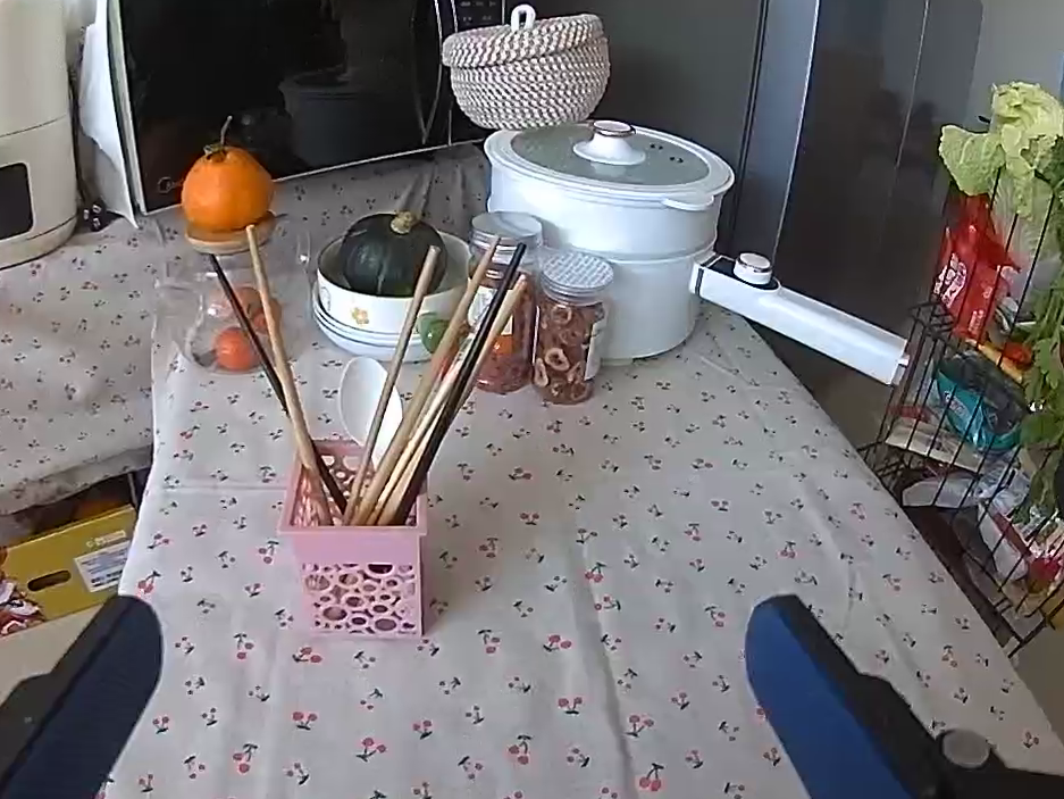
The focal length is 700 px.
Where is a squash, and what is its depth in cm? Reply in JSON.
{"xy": [383, 251], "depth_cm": 61.3}
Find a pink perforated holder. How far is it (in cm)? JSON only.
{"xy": [358, 574], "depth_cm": 37.2}
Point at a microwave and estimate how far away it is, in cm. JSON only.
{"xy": [301, 46], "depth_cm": 63.2}
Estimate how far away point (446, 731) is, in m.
0.356
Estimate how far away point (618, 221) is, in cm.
54.6
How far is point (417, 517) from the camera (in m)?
0.366
